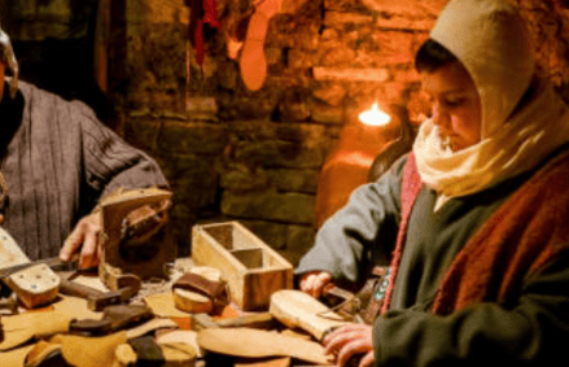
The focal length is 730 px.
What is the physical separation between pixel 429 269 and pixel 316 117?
2529mm

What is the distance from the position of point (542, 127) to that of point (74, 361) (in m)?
1.37

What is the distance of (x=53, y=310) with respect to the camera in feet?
7.37

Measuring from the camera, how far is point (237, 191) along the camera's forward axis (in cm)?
476

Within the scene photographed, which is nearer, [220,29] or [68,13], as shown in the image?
[220,29]

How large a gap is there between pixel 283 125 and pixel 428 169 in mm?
2479

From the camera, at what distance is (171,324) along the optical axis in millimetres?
2175

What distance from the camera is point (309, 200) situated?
4693 mm

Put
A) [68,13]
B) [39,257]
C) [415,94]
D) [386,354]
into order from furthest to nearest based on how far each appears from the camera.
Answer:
[68,13] → [415,94] → [39,257] → [386,354]

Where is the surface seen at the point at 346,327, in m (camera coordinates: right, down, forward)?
(0.17, 0.41, 2.06)

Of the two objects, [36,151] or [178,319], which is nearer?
[178,319]

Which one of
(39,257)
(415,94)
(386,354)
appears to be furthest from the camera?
(415,94)

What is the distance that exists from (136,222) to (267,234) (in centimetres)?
233

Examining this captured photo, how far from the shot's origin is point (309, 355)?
2028 millimetres

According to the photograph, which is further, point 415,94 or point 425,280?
point 415,94

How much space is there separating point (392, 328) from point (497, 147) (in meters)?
0.55

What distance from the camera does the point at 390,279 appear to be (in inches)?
92.1

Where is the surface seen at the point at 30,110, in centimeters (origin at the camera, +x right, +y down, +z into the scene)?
(-111, -32, 309)

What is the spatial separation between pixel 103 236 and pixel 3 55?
101cm

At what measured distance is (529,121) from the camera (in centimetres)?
196

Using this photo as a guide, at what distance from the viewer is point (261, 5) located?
4250mm

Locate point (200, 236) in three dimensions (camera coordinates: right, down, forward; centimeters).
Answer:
(-30, 19, 260)

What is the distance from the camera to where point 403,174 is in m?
2.48
